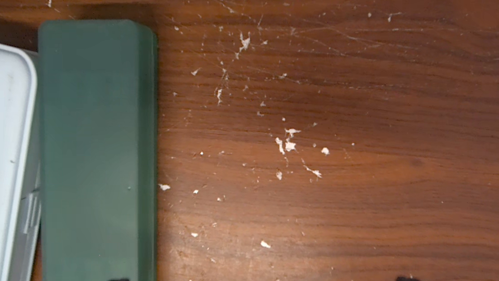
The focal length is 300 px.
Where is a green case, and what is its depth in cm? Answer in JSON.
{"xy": [92, 158], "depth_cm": 19.6}
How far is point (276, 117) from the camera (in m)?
0.208
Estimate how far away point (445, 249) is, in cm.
19.9
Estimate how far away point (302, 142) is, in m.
0.206
